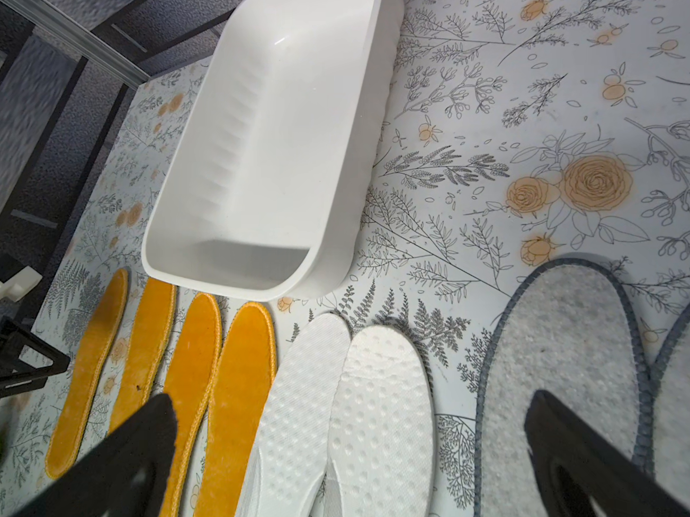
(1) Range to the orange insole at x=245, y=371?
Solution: 32.7 cm
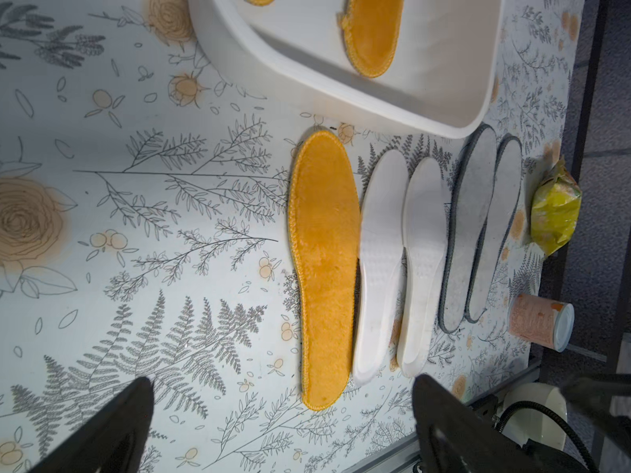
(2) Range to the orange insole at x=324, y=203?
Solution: 23.0 cm
